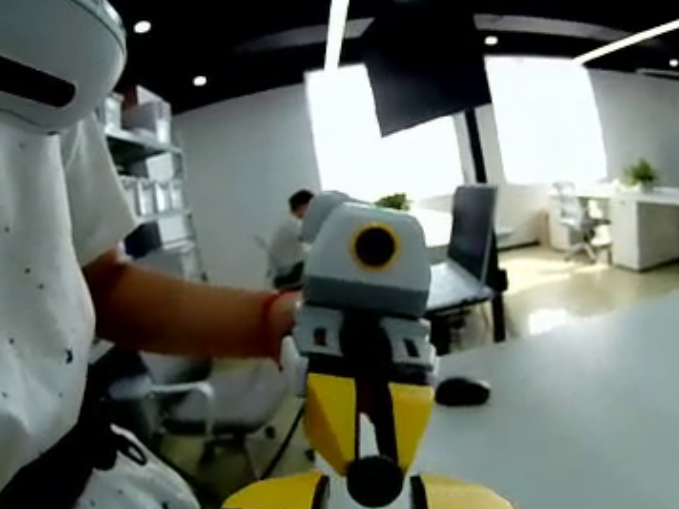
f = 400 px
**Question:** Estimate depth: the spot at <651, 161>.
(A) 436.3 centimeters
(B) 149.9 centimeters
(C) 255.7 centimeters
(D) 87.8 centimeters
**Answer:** A

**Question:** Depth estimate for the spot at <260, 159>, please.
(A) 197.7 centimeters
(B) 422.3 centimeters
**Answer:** B

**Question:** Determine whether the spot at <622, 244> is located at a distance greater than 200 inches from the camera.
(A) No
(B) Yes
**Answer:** A

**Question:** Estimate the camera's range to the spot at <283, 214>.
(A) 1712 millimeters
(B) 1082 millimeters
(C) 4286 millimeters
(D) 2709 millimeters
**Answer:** C

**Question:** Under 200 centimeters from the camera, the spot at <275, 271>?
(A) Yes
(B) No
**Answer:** B

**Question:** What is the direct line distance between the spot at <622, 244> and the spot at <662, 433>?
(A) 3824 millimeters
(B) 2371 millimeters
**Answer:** A

